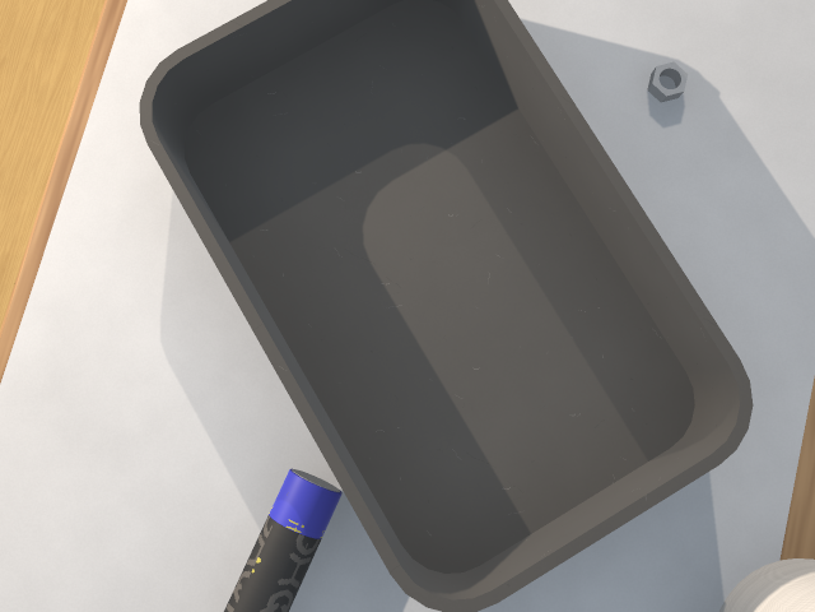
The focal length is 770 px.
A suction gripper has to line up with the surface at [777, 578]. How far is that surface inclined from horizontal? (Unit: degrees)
90°

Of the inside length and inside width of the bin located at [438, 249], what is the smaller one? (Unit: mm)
125 millimetres

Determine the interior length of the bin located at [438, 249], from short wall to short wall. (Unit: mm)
204 millimetres

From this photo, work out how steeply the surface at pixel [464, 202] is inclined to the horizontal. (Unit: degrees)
0°

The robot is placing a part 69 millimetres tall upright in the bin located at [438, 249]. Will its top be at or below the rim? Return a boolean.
false

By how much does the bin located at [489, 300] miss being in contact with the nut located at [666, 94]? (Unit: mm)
46 millimetres

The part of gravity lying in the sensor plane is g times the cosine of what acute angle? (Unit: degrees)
82°

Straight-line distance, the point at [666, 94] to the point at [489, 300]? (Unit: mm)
108 millimetres

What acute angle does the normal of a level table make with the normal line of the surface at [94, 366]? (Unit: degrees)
0°

